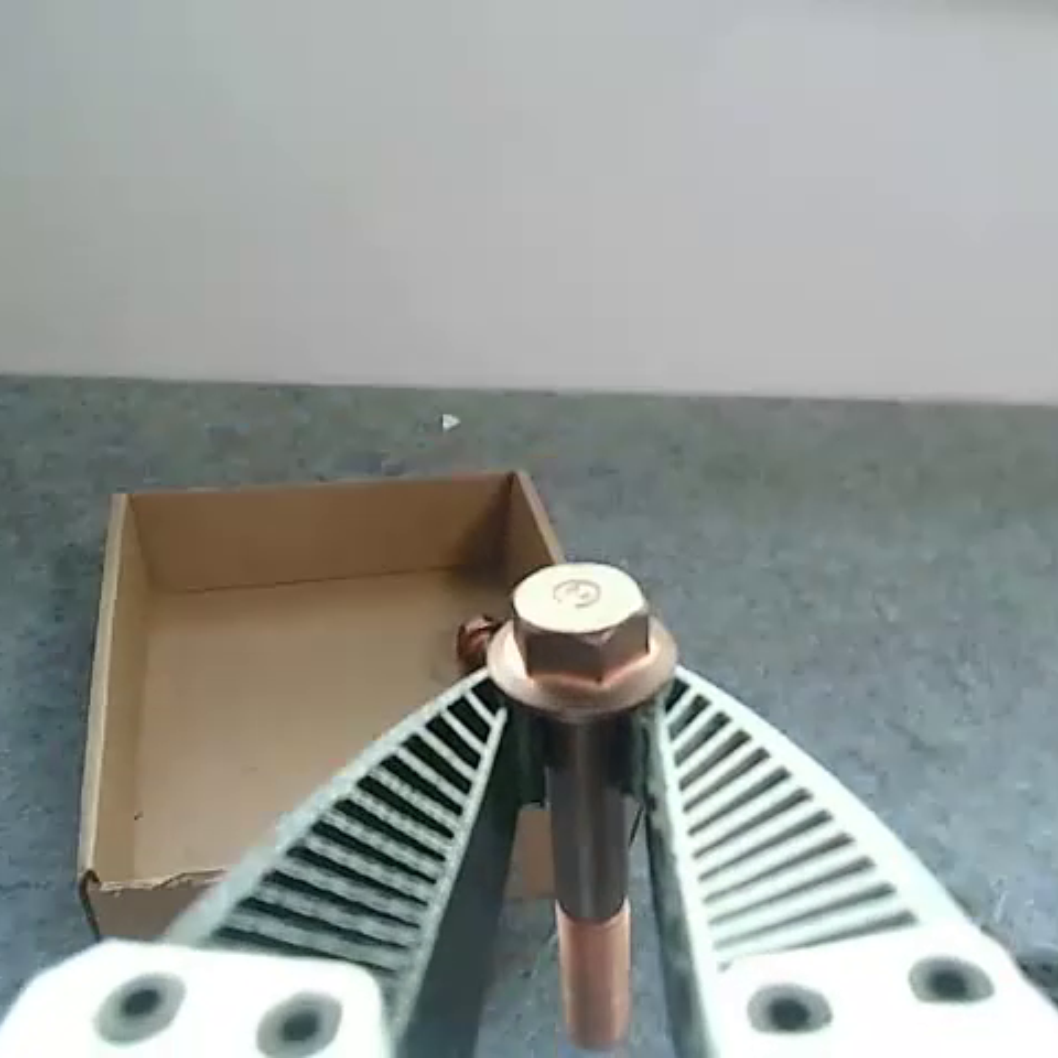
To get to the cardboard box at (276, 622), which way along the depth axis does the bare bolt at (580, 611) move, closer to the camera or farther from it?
farther
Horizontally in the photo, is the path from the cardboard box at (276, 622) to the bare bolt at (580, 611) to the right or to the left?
right
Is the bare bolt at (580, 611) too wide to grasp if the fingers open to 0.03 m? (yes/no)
no
